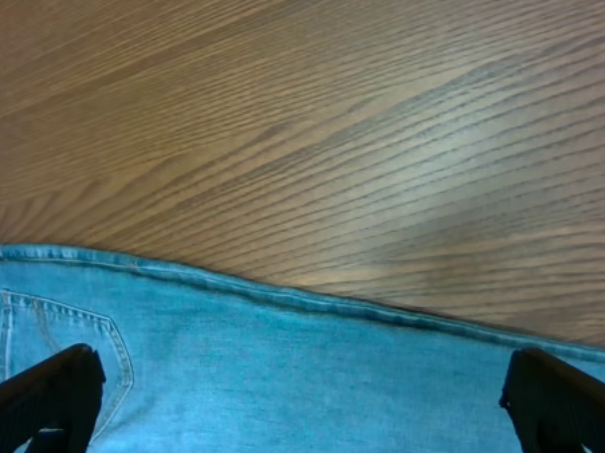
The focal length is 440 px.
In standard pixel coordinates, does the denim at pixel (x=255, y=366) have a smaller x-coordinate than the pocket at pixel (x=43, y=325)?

no

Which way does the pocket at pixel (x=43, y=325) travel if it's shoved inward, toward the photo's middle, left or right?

right

